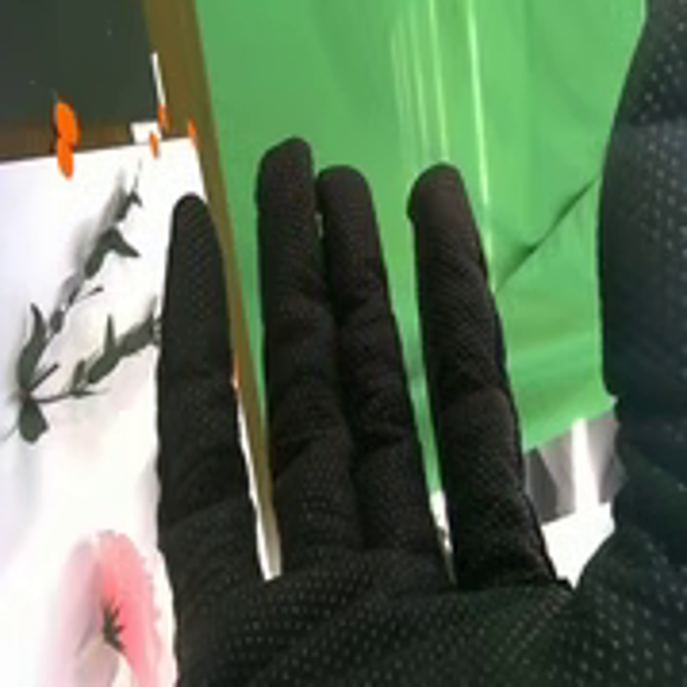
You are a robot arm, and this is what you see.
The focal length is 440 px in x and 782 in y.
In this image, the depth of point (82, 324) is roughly 24.9 cm.
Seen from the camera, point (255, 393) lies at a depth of 58.5 cm.
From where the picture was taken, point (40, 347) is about 21.8 cm away.
